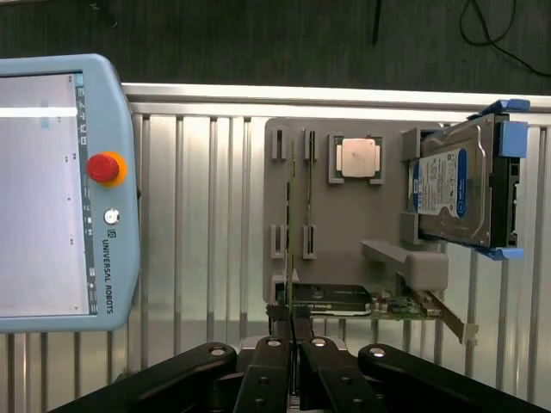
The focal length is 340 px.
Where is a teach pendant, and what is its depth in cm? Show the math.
Location: (59, 189)
Edge pixels: (70, 55), (70, 331)
Apparent span = 331 - 55 = 276 px
Real span ≈ 29.5 cm
Distance from the camera = focal length · real span / apparent span = 340 · 29.5 / 276 = 36.3 cm
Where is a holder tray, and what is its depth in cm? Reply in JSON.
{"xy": [379, 216], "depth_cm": 39.8}
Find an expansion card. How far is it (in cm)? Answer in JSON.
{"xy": [414, 305], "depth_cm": 35.3}
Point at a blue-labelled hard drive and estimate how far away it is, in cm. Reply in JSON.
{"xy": [451, 189], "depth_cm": 30.1}
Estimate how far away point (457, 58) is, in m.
1.257
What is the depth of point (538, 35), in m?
1.267
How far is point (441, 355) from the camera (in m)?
0.414
